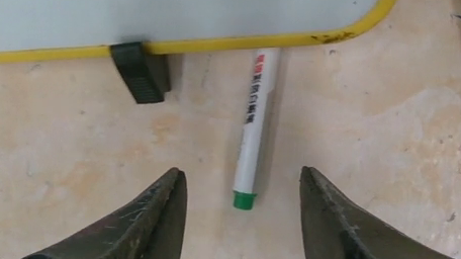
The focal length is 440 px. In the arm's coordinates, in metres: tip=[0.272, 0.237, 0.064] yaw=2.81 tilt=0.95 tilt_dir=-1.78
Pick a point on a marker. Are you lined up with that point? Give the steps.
Marker: pixel (244, 169)
Spot straight below the gripper: (264, 170)
Gap right in the picture ≈ -0.008 m
Gap up in the picture ≈ 0.001 m
Picture right, in the arm's axes = (cos(yaw), sin(yaw)) = (cos(2.81), sin(2.81)) = (-0.946, 0.326)
Picture up, in the arm's axes = (-sin(yaw), cos(yaw)) = (-0.326, -0.946)
Move = gap right × picture right + gap up × picture up = -0.008 × (-0.946, 0.326) + 0.001 × (-0.326, -0.946) = (0.007, -0.004) m
Target = tip + move = (0.272, 0.237) + (0.007, -0.004) = (0.279, 0.233) m
Length of the move = √(0.007² + (-0.004)²) = 0.008 m
Lined up (within 0.02 m)? 0.008 < 0.02, so yes
